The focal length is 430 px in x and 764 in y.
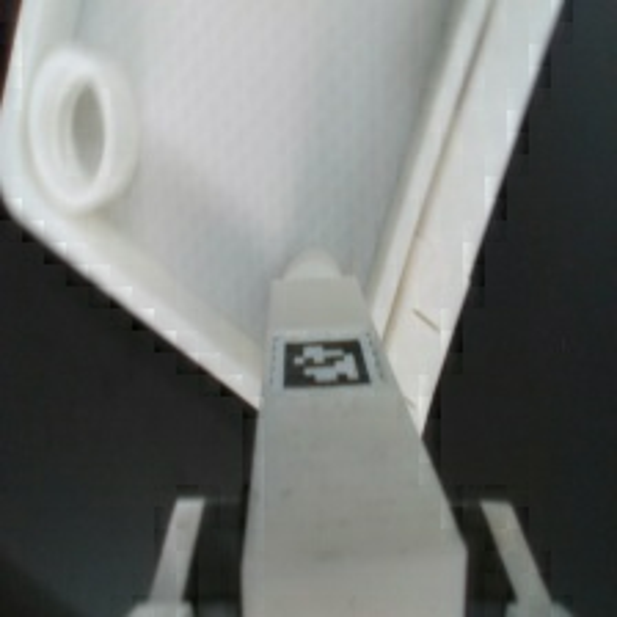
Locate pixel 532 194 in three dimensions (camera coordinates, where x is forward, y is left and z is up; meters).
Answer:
(0.195, -0.098, 0.027)

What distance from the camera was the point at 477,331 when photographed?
20.2cm

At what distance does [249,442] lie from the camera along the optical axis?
0.208m

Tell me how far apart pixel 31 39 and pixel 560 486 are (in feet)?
0.825

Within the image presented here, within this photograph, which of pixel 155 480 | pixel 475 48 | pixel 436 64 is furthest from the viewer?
pixel 155 480

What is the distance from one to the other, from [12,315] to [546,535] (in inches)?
10.25

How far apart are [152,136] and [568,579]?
0.230 m

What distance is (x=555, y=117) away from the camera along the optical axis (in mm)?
191

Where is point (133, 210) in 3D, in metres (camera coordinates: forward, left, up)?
(0.195, 0.080, 0.023)

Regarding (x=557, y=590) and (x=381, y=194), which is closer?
(x=381, y=194)

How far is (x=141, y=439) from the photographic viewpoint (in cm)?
20.8

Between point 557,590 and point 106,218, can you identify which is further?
point 557,590

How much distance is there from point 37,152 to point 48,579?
12.4 cm

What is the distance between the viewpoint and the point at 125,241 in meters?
0.193

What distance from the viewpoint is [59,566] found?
215mm

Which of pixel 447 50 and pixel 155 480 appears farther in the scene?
pixel 155 480

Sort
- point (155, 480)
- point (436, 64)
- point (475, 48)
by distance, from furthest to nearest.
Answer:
point (155, 480) > point (436, 64) > point (475, 48)

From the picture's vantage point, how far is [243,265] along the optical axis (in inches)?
7.77

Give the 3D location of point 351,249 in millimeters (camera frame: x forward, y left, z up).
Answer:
(196, -17, 14)

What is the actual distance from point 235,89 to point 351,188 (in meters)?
0.056

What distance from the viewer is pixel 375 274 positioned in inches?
7.26

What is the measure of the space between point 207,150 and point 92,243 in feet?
0.169

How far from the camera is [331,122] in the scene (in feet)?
0.624
